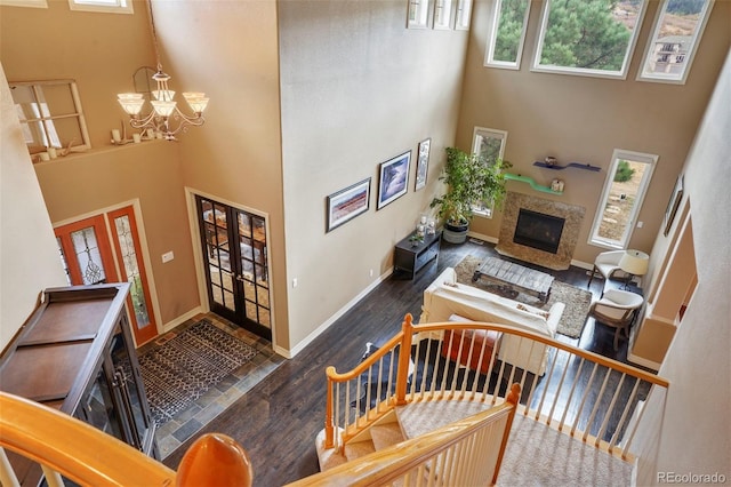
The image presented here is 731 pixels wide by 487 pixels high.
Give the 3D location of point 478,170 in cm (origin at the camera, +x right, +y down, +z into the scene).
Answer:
(220, -142, 859)

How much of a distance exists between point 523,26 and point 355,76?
13.5 feet

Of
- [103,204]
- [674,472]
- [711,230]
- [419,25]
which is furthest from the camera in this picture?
[419,25]

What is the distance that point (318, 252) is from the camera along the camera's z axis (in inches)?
237

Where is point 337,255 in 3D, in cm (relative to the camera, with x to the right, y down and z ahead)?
(-41, 18, 648)

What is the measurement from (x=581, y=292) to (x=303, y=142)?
586cm

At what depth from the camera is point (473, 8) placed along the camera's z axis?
8109 millimetres

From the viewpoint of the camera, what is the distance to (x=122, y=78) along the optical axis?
5098mm

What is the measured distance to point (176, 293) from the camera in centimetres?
650

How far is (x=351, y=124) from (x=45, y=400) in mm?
4436

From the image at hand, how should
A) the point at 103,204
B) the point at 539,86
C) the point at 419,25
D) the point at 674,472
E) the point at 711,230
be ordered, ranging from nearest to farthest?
the point at 674,472, the point at 711,230, the point at 103,204, the point at 419,25, the point at 539,86

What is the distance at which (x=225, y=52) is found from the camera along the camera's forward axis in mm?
4859

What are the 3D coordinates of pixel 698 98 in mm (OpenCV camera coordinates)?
(5249, -2278, 6914)

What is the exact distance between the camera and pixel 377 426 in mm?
4012

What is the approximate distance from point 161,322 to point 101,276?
1212mm

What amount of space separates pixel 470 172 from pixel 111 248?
20.5 feet

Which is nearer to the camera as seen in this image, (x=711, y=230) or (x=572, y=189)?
(x=711, y=230)

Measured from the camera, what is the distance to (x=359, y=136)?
6.07 m

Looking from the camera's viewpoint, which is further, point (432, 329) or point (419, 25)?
point (419, 25)

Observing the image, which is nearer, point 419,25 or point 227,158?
point 227,158

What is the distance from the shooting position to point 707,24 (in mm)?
6512

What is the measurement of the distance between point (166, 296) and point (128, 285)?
2911 millimetres

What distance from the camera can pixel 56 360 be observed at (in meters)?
2.91
